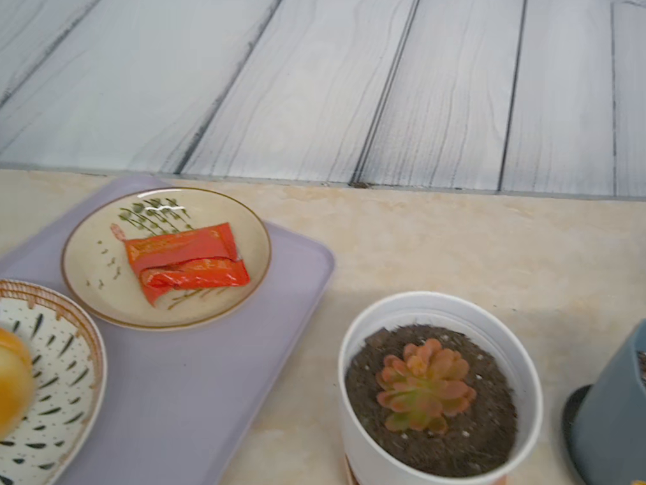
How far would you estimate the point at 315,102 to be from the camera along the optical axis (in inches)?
21.32

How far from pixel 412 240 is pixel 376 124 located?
0.152 m

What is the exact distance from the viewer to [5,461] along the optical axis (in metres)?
0.301

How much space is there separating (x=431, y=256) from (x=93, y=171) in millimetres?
421

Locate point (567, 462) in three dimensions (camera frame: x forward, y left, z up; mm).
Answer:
(340, -216, -182)

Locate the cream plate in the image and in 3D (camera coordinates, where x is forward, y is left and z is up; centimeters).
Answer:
(85, 276), at (41.1, 20.7, -3.0)

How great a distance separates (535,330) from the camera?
1.469 ft

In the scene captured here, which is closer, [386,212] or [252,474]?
[252,474]

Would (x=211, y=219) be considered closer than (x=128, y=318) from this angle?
No

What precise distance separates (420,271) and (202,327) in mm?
245

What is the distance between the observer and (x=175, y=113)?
0.533m

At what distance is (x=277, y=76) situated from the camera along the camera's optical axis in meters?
0.520

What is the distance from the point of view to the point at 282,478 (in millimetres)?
318

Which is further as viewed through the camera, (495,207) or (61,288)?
(495,207)

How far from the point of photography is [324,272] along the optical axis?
1.538ft

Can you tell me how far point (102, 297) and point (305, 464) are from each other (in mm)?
224

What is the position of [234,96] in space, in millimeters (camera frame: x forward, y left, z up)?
(528, 98, 157)

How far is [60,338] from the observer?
35.6 cm
